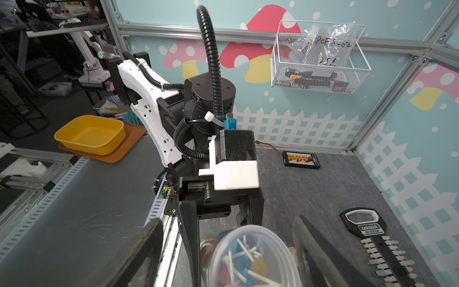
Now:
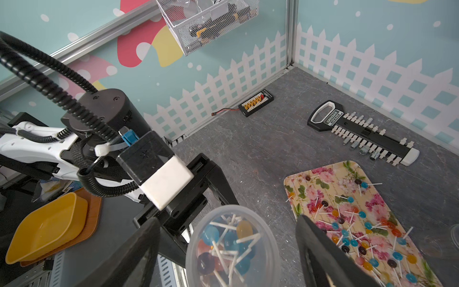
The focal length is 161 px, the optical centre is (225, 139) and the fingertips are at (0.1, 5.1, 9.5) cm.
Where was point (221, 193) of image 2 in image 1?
[251, 219]
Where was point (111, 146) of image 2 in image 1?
[214, 119]
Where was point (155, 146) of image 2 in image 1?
[248, 143]
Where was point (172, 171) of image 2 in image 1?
[248, 170]
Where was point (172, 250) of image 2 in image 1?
[191, 226]
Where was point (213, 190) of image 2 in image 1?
[244, 211]
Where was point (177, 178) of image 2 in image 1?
[248, 178]
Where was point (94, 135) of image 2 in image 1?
[202, 103]
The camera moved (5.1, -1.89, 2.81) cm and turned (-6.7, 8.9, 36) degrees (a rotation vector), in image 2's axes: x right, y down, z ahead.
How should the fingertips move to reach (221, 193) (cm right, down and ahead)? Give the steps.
Same point in image 1: (251, 219)
Lens distortion: small
Corrected for the turn = (251, 219) rotated by (6.7, -8.9, -36) degrees = (260, 175)
Parallax in x = 260 - 221 = 39 px
Pixels from centre = 260 - 225 = 35 px
Depth = (focal length * move right - pixels from centre * move ahead) / parallax = (161 * 5.1 - 35 * 2.81) / 39 = (821.1 - 98.35) / 39 = 722.75 / 39 = 18.5 cm
Right of the camera ~ -0.6 cm
Down from the camera ~ 5.9 cm
Offset = (right, down, depth) - fingertips = (-0.6, 5.9, 18.5) - (0.1, 5.1, 9.5) = (-0.7, 0.8, 9.0) cm
If I closed now, would that point be between the fingertips? no
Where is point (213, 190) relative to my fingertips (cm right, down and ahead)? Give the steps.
Same point in image 1: (244, 211)
Lens distortion: small
Corrected for the turn = (244, 211) rotated by (6.7, -8.9, -36) degrees = (251, 173)
Parallax in x = 251 - 213 = 38 px
Pixels from centre = 251 - 225 = 26 px
Depth = (focal length * move right - pixels from centre * move ahead) / parallax = (161 * 5.1 - 26 * 2.81) / 38 = (821.1 - 73.06) / 38 = 748.04 / 38 = 19.7 cm
Right of the camera ~ -1.5 cm
Down from the camera ~ 5.8 cm
Offset = (right, down, depth) - fingertips = (-1.5, 5.8, 19.7) - (0.1, 5.1, 9.5) = (-1.6, 0.7, 10.2) cm
If I closed now, would that point be between the fingertips? no
